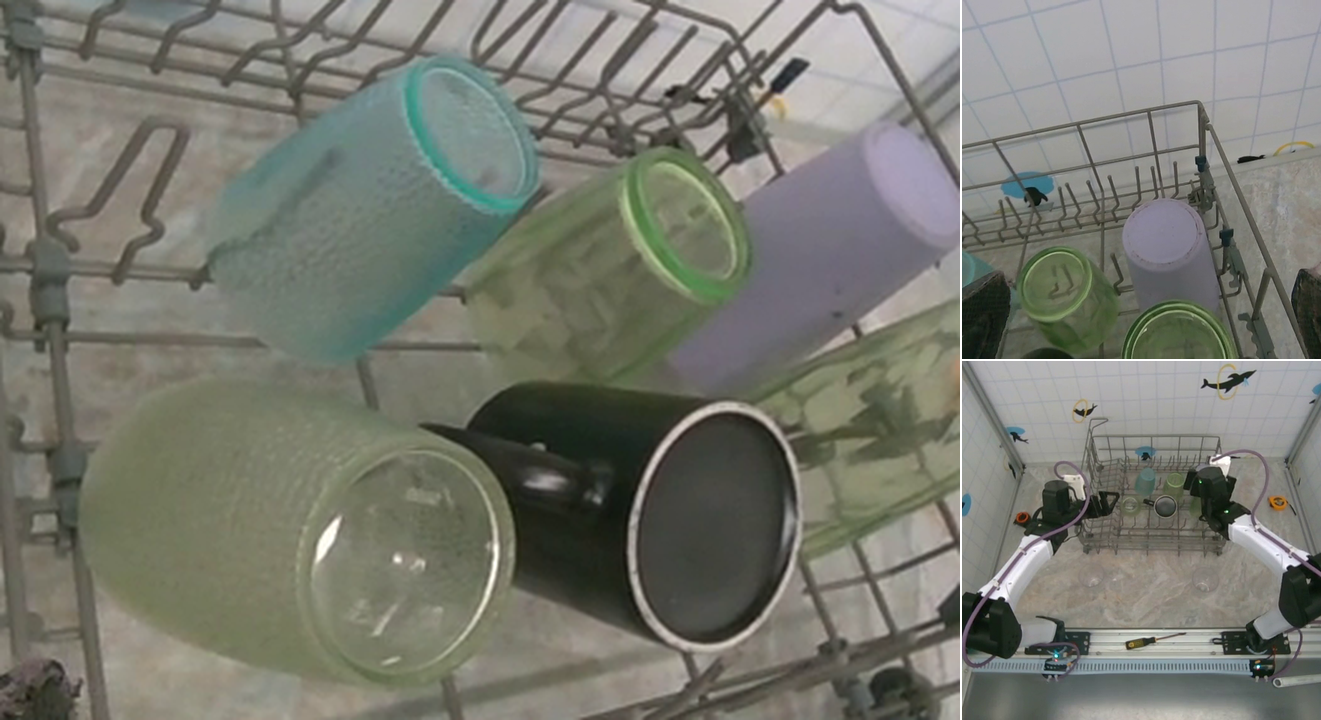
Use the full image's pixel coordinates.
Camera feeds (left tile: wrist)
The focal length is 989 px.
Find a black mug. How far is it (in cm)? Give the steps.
Location: (652, 506)
Edges: (596, 618), (623, 392)
Size in the image = √((623 − 596)² + (618 − 392)²) = 228 px
True size ≈ 7.1 cm
Depth = focal length × true size ÷ size in the image = 989 × 7.1 ÷ 228 = 30.8 cm
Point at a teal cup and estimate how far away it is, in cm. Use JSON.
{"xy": [365, 208], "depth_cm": 29.8}
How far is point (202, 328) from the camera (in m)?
0.373
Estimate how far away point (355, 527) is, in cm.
21.0
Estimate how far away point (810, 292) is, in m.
0.412
